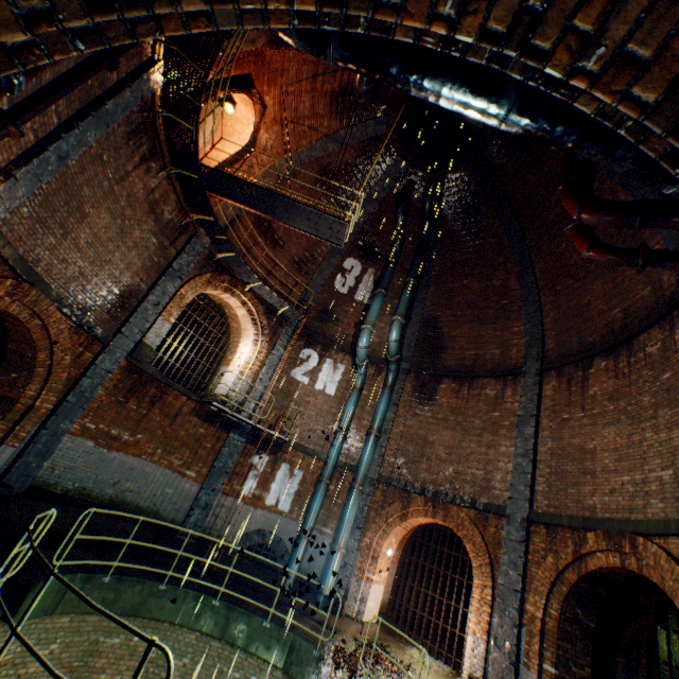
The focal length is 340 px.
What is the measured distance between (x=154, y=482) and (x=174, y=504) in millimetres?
1087

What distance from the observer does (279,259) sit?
51.7 feet

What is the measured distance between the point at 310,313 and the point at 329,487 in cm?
781

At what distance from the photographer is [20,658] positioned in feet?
21.3

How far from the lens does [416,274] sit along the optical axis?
15.3m

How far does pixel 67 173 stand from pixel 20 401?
5584 mm

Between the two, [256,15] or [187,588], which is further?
[187,588]

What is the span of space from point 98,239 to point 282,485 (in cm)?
1038

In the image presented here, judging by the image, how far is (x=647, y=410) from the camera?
803cm

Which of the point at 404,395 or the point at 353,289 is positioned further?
the point at 353,289

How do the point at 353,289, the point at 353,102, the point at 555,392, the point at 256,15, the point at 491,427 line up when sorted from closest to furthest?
the point at 256,15
the point at 555,392
the point at 491,427
the point at 353,102
the point at 353,289

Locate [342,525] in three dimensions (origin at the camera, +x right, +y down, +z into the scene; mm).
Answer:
(96, 6731, 12273)

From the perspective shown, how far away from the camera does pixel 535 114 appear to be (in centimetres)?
353

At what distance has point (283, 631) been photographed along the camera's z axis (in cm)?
866

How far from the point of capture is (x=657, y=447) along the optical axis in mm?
7445

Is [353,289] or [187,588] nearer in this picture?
[187,588]

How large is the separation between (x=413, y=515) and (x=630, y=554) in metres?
6.44

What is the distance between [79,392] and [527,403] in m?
13.9

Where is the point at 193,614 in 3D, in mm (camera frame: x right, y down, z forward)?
(-3676, 6937, 8555)

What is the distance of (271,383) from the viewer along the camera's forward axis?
14.1 m

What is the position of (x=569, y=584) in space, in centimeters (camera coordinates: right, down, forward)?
(554, 590, 819)

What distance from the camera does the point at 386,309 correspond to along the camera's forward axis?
1712 cm

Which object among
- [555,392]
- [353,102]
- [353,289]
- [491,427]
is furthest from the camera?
[353,289]
